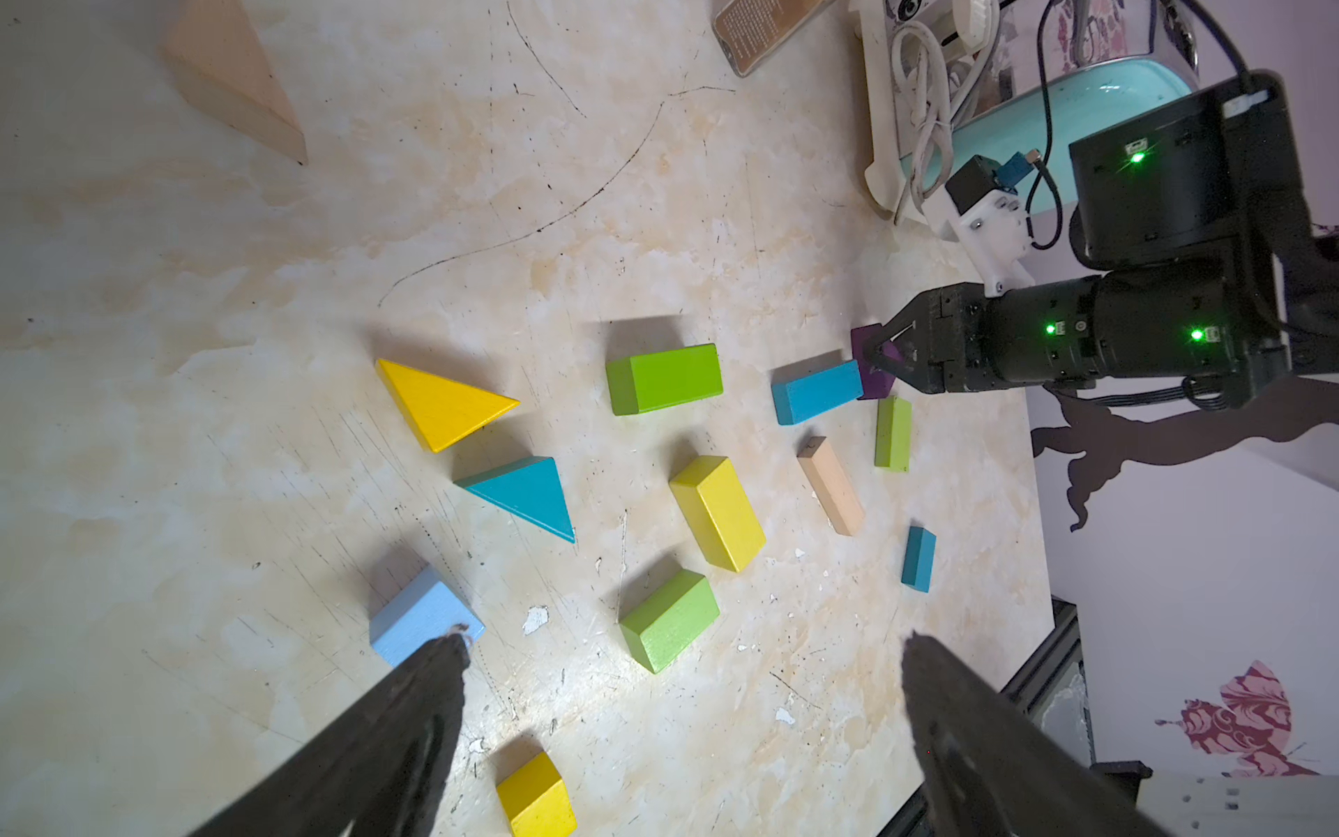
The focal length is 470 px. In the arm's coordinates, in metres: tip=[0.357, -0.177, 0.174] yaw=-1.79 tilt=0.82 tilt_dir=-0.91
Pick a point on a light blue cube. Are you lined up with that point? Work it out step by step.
Light blue cube: at (418, 611)
Where the gripper would land if lowered straight down: (486, 552)
Error right in the picture ≈ -0.032 m
Error up in the picture ≈ -0.014 m
Picture right, in the arm's axes = (cos(yaw), sin(yaw)) = (cos(-1.79), sin(-1.79)) = (-0.217, -0.976)
Picture up, in the arm's axes = (-sin(yaw), cos(yaw)) = (0.976, -0.217)
Move = error right × picture right + error up × picture up = -0.032 × (-0.217, -0.976) + (-0.014) × (0.976, -0.217) = (-0.007, 0.034) m
Target = tip + move = (0.357, -0.177) + (-0.007, 0.034) = (0.350, -0.143) m
Length of the move = √((-0.007)² + 0.034²) = 0.035 m
Lined up (within 0.02 m)? 0.035 ≥ 0.02, so no
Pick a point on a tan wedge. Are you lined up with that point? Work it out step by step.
Tan wedge: at (233, 71)
Where the gripper would land if lowered straight down: (486, 552)
Error right in the picture ≈ -0.102 m
Error up in the picture ≈ 0.166 m
Picture right, in the arm's axes = (cos(yaw), sin(yaw)) = (cos(-1.79), sin(-1.79)) = (-0.217, -0.976)
Picture up, in the arm's axes = (-sin(yaw), cos(yaw)) = (0.976, -0.217)
Move = error right × picture right + error up × picture up = -0.102 × (-0.217, -0.976) + 0.166 × (0.976, -0.217) = (0.184, 0.064) m
Target = tip + move = (0.357, -0.177) + (0.184, 0.064) = (0.541, -0.113) m
Length of the move = √(0.184² + 0.064²) = 0.195 m
Lined up (within 0.02 m)? 0.195 ≥ 0.02, so no
